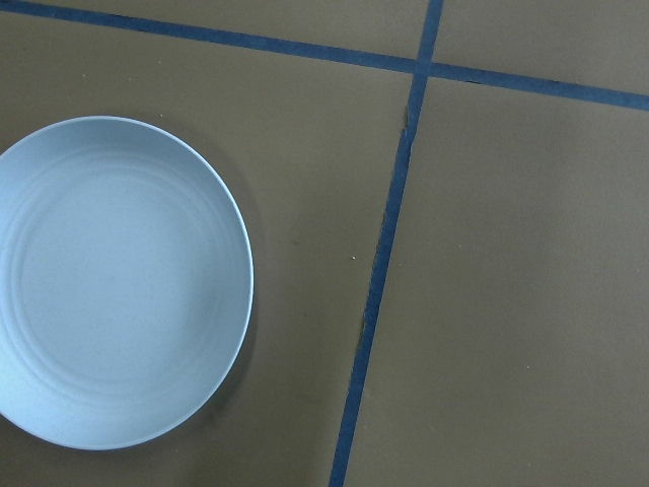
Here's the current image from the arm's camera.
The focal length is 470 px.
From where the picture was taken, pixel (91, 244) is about 34.7 cm away.
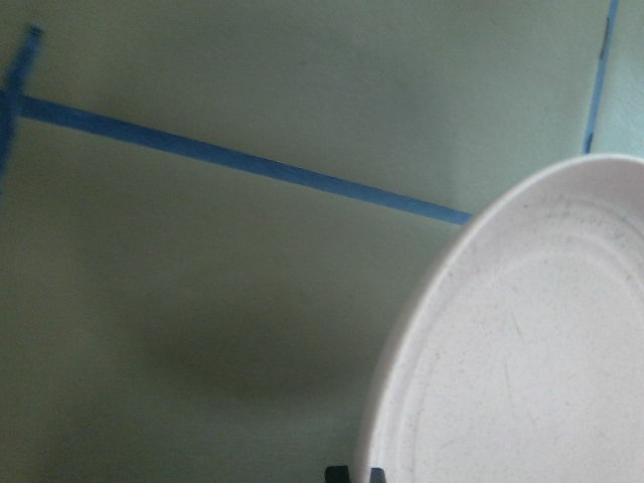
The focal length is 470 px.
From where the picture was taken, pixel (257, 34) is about 26.2 cm away.
